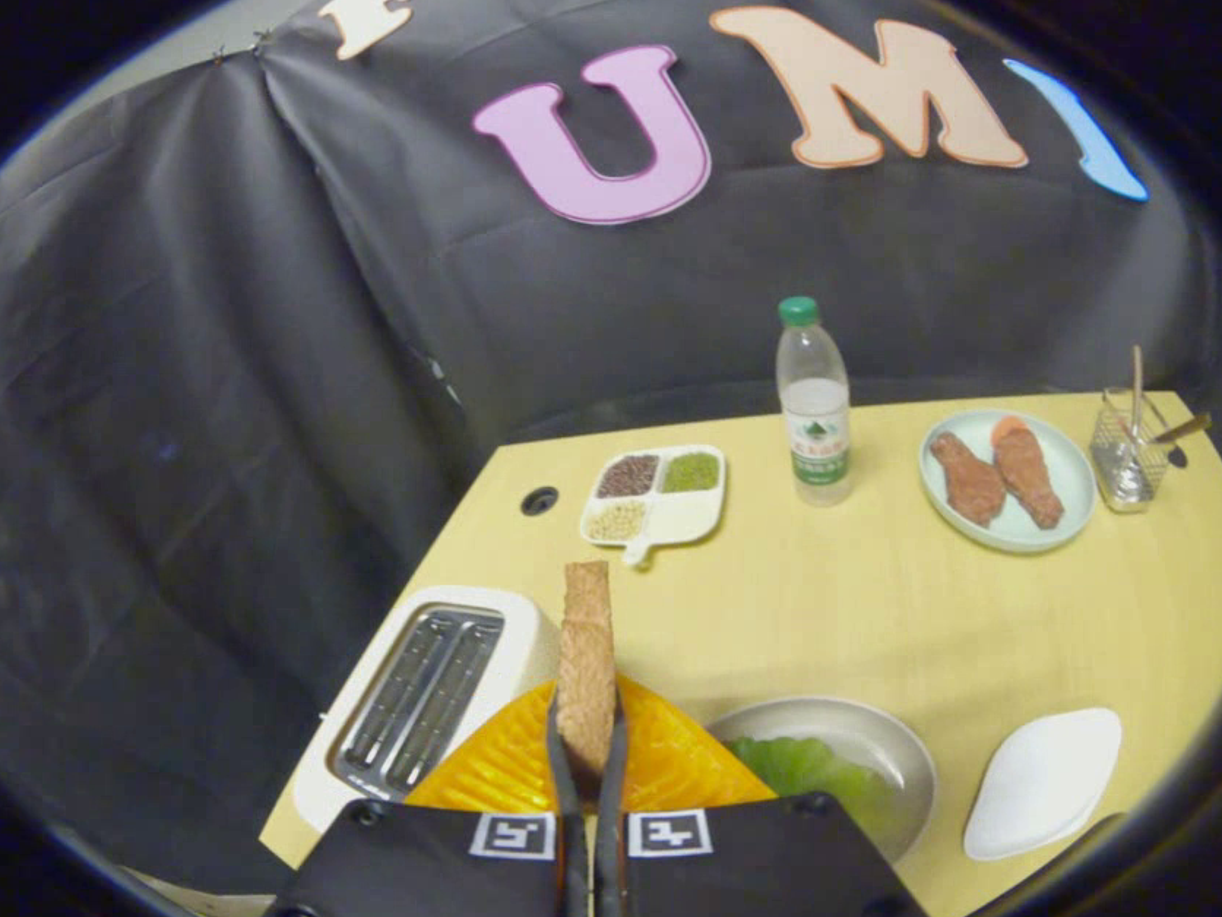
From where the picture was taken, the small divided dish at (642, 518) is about 0.497m away.
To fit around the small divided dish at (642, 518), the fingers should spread 0.157m.
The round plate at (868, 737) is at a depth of 0.237m.
